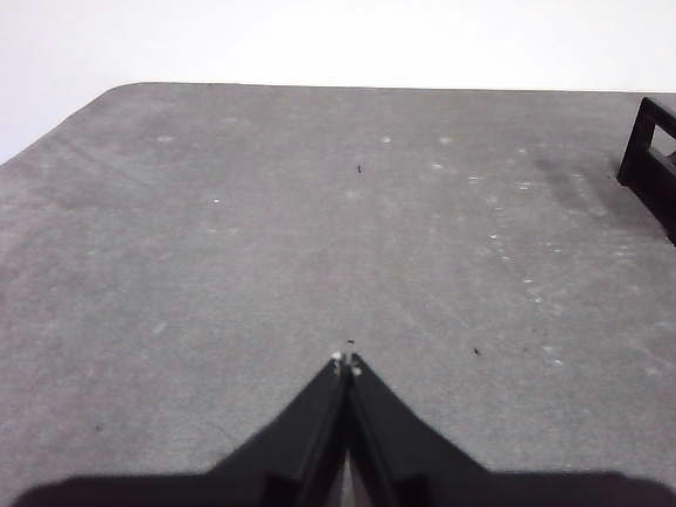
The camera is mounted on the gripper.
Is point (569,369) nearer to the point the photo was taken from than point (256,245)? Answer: Yes.
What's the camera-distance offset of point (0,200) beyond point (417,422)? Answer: Around 0.367 m.
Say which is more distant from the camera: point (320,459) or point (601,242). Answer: Point (601,242).
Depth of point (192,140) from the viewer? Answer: Around 0.581 m.
